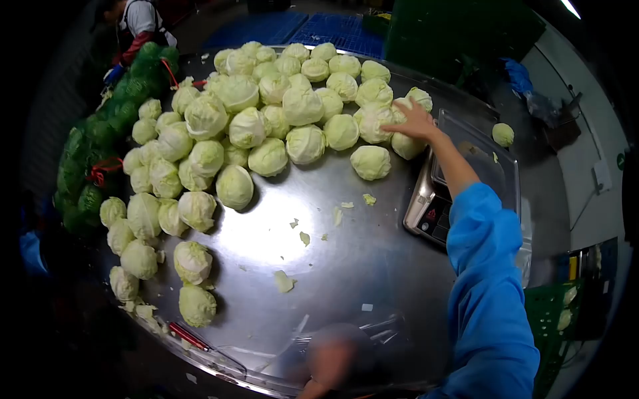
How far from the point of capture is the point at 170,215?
387 mm

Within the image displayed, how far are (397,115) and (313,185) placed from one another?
317mm

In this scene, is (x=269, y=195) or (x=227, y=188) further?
(x=269, y=195)

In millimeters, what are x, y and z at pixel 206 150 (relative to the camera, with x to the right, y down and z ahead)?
(-249, -93, 360)

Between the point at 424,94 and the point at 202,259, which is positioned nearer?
the point at 202,259

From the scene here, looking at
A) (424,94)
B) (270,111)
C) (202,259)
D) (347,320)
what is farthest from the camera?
(424,94)

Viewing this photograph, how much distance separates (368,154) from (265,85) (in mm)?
296

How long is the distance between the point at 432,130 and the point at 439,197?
0.529 ft

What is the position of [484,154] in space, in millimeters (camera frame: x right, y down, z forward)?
(445, -119, 452)

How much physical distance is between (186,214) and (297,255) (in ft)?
0.918

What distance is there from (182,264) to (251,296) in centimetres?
17.6

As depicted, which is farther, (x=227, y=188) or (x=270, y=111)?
(x=270, y=111)

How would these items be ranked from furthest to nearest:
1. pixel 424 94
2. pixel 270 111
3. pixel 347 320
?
pixel 424 94, pixel 270 111, pixel 347 320

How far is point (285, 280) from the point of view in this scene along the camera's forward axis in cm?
42.7

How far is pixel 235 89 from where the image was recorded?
0.386 meters

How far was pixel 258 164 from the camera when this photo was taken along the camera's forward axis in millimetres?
434

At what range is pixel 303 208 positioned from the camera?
48.8cm

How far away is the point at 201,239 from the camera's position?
0.443 m

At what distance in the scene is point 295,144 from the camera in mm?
450

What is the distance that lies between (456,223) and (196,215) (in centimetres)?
50.3

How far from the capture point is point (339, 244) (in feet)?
1.551

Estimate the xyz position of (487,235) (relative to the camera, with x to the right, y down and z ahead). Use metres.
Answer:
(0.197, 0.049, 0.194)

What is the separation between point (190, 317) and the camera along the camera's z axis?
1.020ft
